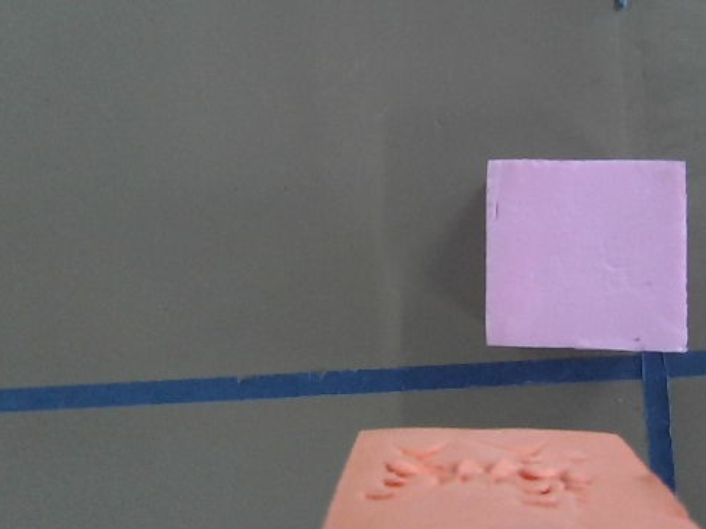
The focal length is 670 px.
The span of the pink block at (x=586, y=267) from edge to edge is 2.4 in.
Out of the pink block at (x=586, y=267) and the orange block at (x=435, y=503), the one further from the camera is the pink block.
